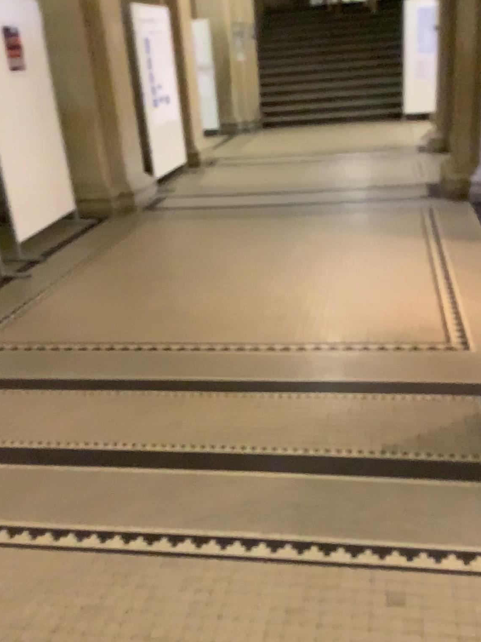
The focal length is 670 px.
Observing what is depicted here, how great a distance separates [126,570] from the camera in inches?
79.1

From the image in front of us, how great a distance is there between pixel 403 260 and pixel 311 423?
217 cm

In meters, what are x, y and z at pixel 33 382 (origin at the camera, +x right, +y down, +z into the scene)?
(-1.02, 0.30, 3.29)

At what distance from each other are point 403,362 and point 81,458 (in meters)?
1.53

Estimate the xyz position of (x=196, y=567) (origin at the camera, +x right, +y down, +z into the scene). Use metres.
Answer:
(-0.13, 0.74, 2.00)

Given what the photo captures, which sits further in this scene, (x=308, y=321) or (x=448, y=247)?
(x=448, y=247)

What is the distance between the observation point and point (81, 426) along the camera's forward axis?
9.29 feet

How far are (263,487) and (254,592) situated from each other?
1.64 ft

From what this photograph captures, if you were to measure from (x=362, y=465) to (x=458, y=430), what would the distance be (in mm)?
437

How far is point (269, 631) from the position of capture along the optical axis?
1.74 meters

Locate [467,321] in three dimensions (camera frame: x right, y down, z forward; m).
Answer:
(1.21, 0.00, 3.53)

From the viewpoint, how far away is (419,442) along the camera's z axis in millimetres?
2500

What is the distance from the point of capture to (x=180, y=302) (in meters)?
4.17

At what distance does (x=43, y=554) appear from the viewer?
211cm

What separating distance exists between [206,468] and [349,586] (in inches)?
30.9

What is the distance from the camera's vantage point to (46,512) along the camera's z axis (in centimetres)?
230

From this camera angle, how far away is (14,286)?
15.5 feet

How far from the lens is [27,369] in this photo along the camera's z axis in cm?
343

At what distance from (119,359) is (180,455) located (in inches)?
39.3
